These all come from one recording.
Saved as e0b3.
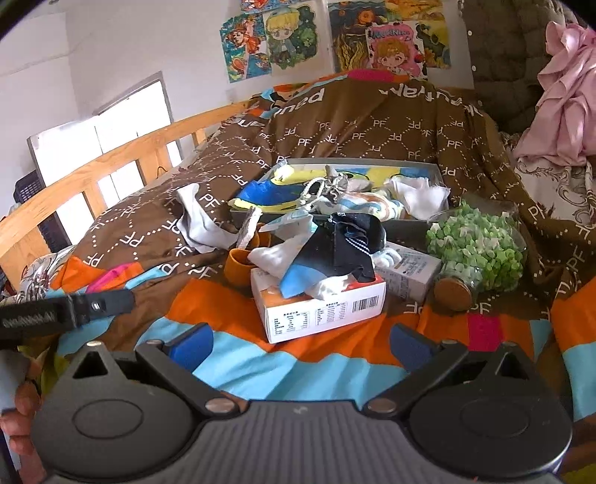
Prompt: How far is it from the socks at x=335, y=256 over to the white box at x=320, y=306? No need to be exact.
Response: 5 cm

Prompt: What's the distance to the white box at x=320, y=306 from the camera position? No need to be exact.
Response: 27 cm

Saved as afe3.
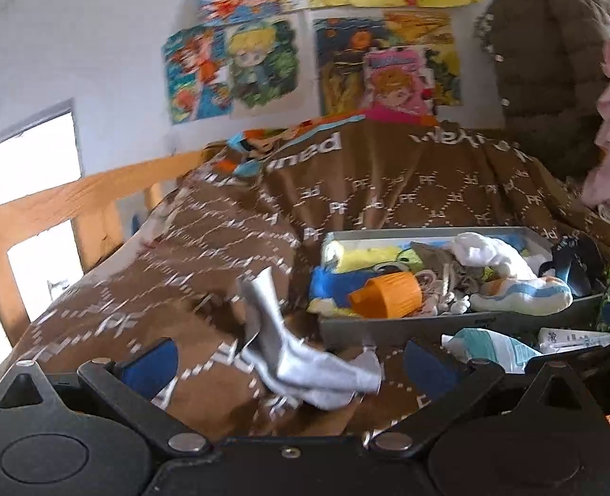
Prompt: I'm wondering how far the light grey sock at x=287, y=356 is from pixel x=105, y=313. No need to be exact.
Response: 16 cm

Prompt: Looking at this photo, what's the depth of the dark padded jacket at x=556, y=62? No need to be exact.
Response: 68 cm

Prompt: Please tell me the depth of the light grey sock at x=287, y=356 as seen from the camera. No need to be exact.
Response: 28 cm

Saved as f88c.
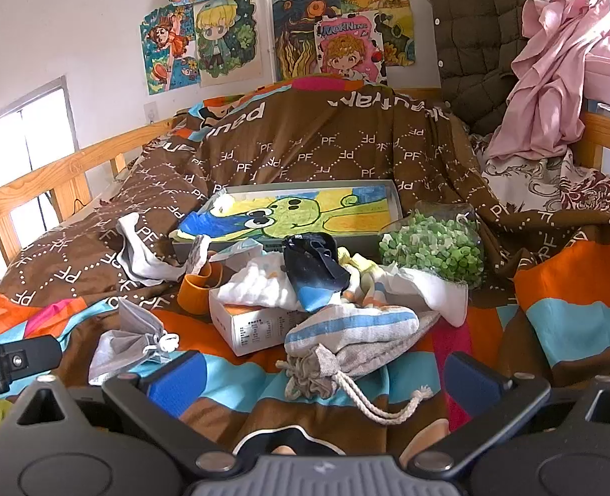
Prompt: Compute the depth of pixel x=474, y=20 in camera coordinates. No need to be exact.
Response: 81 cm

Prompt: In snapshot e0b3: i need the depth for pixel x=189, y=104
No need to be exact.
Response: 138 cm

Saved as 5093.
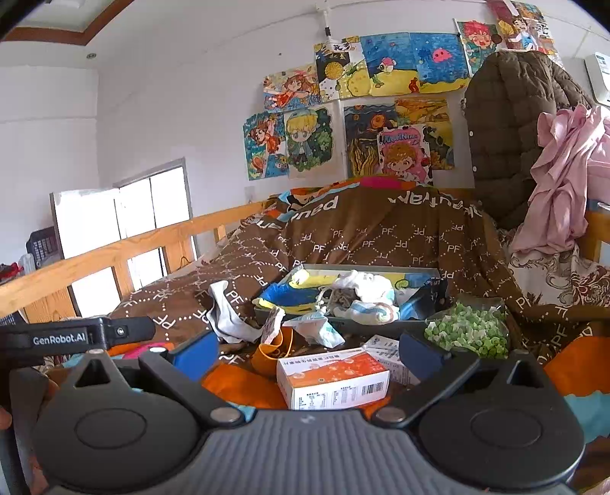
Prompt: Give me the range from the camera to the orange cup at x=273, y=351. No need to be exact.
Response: 41 cm

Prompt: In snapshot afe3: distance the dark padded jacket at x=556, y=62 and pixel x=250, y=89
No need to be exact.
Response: 102 cm

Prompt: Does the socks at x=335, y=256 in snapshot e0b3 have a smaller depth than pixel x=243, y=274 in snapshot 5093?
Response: yes

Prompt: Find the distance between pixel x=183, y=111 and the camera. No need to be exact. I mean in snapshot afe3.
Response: 122 cm

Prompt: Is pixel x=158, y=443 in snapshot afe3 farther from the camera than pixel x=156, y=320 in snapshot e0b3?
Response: no

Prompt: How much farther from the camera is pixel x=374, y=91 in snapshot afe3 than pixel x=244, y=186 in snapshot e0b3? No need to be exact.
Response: 58 cm

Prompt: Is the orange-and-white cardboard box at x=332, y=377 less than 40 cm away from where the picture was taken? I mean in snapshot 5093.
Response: yes

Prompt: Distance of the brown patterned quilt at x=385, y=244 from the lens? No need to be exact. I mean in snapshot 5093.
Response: 81 cm

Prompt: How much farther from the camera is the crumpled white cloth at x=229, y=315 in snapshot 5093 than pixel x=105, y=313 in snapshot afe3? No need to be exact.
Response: 25 cm

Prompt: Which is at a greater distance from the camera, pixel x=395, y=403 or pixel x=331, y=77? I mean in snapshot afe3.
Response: pixel x=331, y=77

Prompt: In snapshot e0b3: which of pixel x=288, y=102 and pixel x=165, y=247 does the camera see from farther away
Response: pixel x=288, y=102

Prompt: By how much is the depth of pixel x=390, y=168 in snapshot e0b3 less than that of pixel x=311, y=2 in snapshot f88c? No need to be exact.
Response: 63 cm

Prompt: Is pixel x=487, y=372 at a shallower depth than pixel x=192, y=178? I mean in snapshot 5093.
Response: yes

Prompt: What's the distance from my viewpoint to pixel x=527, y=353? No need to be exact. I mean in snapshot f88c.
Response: 26 cm

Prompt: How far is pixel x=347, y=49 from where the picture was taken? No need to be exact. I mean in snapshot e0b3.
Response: 98 cm

